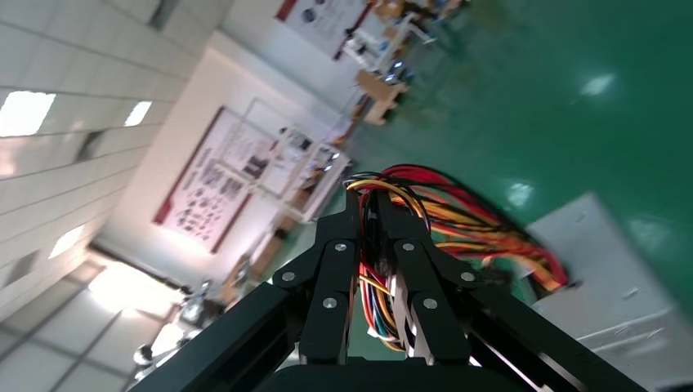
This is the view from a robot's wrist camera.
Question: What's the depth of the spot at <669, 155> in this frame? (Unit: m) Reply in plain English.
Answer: 1.56 m or so.

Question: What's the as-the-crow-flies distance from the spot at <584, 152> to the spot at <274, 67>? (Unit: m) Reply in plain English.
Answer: About 6.31 m, straight-line.

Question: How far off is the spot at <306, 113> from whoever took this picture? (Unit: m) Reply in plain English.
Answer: Looks like 7.39 m.

